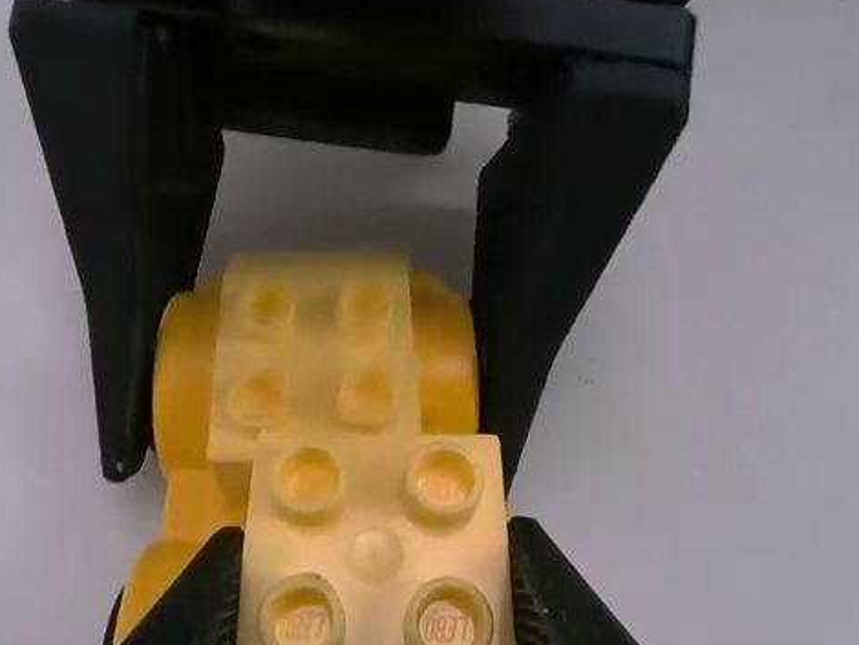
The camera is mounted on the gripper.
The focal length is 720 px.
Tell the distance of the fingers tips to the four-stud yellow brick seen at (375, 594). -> 1.4 cm
